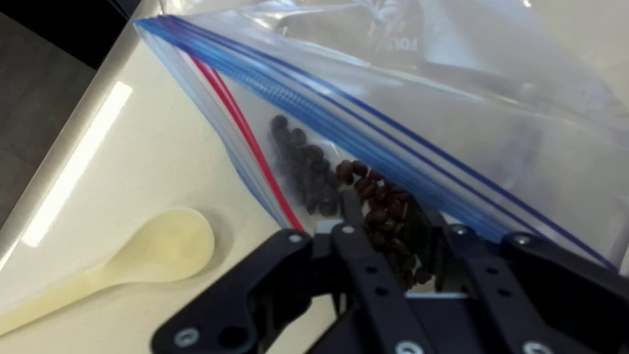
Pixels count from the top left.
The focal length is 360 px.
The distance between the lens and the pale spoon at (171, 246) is 0.19 m.
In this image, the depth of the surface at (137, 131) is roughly 0.20 m.
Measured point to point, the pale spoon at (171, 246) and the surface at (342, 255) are 0.12 m apart.
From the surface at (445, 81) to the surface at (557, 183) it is 0.09 m.
